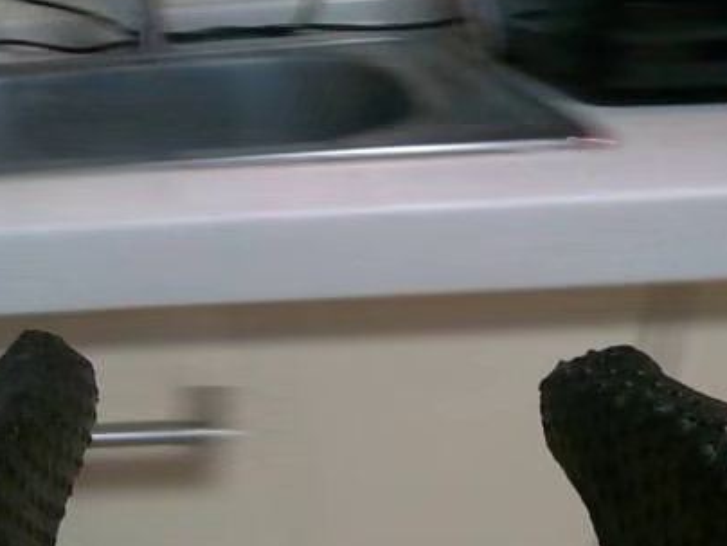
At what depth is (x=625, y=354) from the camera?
98 millimetres

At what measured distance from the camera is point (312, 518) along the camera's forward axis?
33.9 cm

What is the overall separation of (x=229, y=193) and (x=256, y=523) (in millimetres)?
161

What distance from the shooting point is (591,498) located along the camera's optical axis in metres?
0.094

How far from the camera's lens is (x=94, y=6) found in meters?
0.745

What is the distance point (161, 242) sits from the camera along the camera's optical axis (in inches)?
10.16

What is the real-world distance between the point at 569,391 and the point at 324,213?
0.557 feet

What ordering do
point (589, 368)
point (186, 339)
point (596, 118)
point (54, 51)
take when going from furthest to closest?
point (54, 51) > point (596, 118) > point (186, 339) > point (589, 368)

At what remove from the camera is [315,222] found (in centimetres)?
26.0

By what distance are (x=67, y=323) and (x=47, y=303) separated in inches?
0.66

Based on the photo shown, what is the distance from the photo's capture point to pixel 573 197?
0.277 meters

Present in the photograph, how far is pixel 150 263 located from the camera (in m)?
0.260

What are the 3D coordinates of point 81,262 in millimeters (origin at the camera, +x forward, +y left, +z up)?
(257, 104, 4)

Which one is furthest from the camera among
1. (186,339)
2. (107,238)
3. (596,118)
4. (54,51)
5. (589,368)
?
(54,51)

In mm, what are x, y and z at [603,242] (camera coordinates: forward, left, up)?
(281, -88, 11)

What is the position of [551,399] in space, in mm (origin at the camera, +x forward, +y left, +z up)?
(104, -26, -18)

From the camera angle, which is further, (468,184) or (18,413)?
(468,184)

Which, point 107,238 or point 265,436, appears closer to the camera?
point 107,238

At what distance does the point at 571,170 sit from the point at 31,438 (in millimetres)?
269

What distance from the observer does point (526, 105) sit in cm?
41.6

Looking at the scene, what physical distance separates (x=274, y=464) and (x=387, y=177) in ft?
0.448

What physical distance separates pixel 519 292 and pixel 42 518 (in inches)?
9.44
